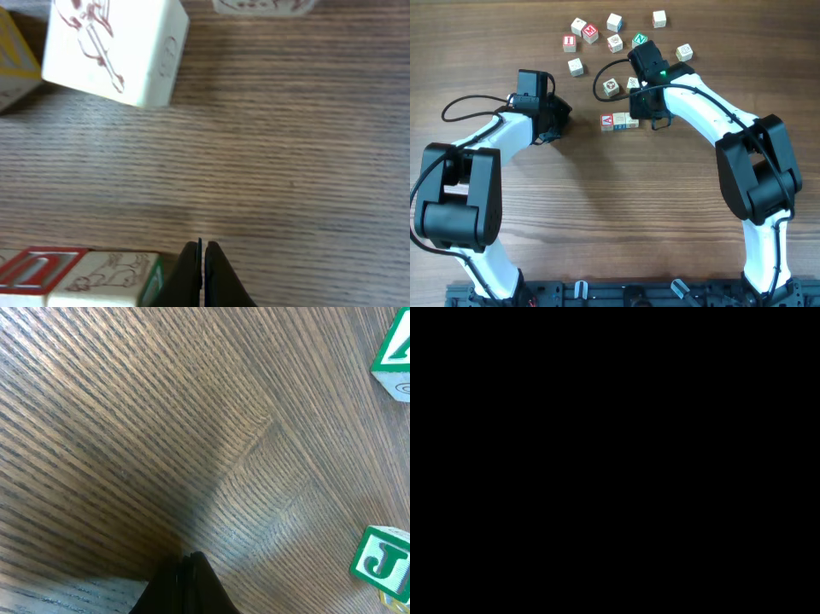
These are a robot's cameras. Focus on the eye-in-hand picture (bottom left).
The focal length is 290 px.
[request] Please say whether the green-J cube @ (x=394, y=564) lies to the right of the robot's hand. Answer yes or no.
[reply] yes
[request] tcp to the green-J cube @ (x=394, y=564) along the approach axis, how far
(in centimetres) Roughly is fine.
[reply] ~4cm
